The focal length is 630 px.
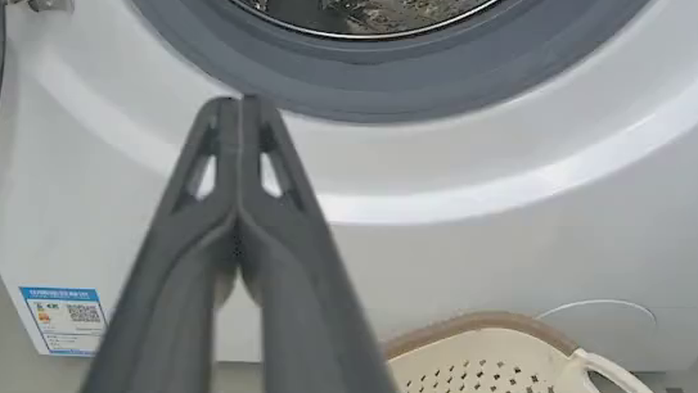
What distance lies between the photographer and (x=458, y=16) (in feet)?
1.547

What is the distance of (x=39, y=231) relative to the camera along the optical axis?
0.475m

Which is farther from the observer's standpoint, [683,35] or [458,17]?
[458,17]

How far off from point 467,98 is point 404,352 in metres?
0.203

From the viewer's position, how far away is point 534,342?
53.2cm

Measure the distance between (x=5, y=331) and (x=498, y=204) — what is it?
0.516m

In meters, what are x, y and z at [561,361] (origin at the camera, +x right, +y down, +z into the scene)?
(0.153, 0.120, 0.526)

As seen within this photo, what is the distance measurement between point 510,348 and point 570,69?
0.236 m

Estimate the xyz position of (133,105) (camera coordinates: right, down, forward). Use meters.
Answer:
(-0.150, -0.060, 0.413)

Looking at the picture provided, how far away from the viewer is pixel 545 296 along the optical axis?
55.1 centimetres

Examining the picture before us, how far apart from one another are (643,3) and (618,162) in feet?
0.367

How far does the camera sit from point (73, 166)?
427 millimetres

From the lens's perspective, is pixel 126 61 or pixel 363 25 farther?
pixel 363 25

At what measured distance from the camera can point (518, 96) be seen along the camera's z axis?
1.407 ft

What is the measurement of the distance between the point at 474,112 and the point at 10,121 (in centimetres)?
31.3

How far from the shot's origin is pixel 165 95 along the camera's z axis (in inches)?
16.15

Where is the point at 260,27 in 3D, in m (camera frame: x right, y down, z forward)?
(-0.068, -0.124, 0.451)

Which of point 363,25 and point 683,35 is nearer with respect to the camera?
point 683,35

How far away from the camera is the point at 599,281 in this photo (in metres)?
0.540

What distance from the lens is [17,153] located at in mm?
414

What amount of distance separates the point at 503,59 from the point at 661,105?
108mm
